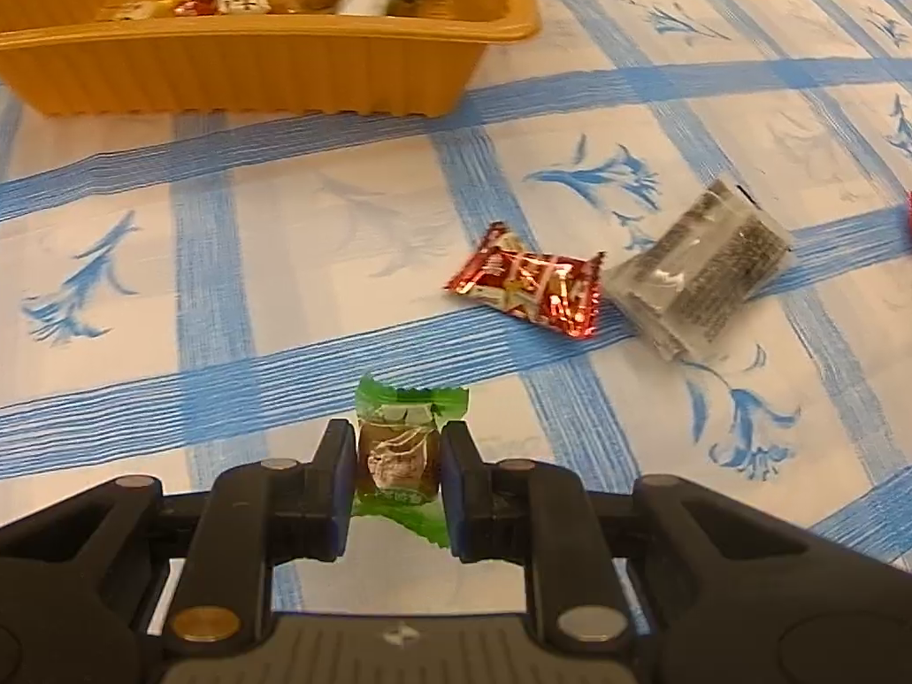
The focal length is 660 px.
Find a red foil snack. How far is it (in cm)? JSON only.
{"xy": [528, 281], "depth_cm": 22.7}
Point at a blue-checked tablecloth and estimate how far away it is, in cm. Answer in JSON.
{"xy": [64, 211], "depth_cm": 26.2}
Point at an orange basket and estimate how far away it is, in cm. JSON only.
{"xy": [241, 34], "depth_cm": 23.1}
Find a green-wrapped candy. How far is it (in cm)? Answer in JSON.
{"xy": [404, 467], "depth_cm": 14.3}
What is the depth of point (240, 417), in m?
0.209
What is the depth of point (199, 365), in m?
0.220
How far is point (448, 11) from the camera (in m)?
0.350
